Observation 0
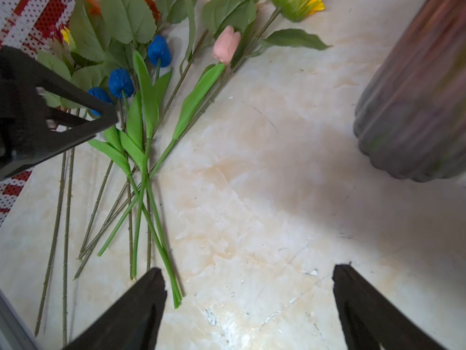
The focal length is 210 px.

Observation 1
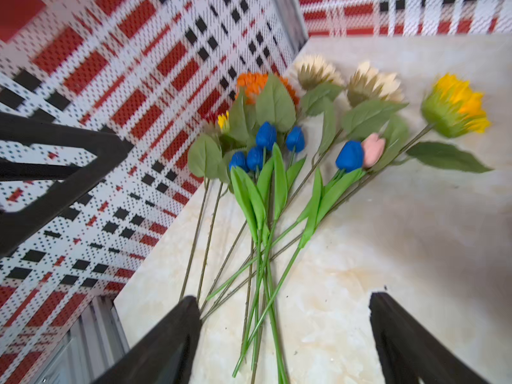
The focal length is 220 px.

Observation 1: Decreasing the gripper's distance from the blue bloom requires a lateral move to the right.
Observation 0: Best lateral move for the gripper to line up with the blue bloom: left.
